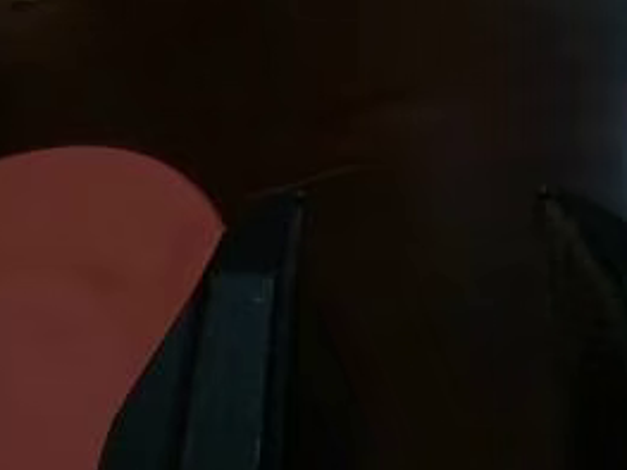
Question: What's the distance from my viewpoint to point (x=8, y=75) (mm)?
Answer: Maybe 411 mm.

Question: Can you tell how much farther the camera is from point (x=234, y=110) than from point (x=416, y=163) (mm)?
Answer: Close to 53 mm.

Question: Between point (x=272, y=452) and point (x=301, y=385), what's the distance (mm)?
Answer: About 9 mm apart.

